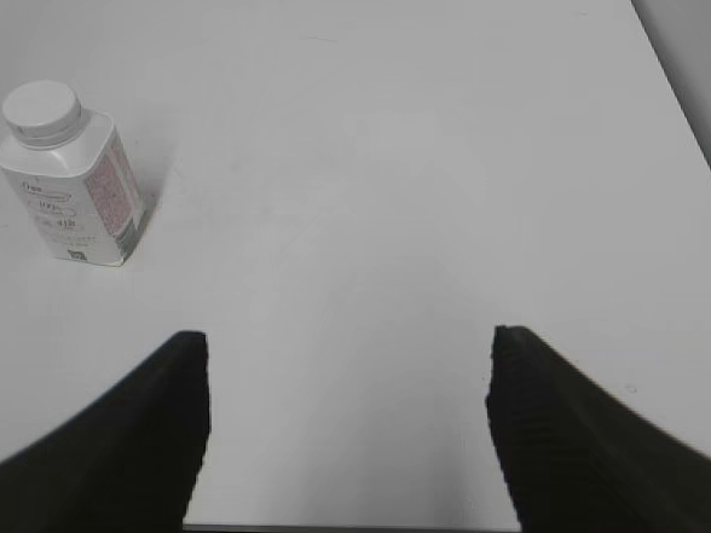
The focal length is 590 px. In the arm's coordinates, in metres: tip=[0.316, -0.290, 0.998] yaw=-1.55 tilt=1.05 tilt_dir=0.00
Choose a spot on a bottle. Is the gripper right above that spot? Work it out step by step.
Bottle: at (76, 200)
Going straight down, the gripper lands: below the image
Gap right in the image: about -0.156 m
Gap up in the image: about 0.189 m
Image right, in the arm's axes = (cos(yaw), sin(yaw)) = (cos(-1.55), sin(-1.55)) = (0.021, -1.000)
Image up, in the arm's axes = (-sin(yaw), cos(yaw)) = (1.000, 0.021)
Move = gap right * image right + gap up * image up = -0.156 * (0.021, -1.000) + 0.189 * (1.000, 0.021) = (0.186, 0.160) m
New position = tip + move = (0.316, -0.290) + (0.186, 0.160) = (0.502, -0.130) m
Distance to move = sqrt(0.186^2 + 0.160^2) = 0.245 m
Lined up (within 0.02 m)? 0.245 >= 0.02, so no
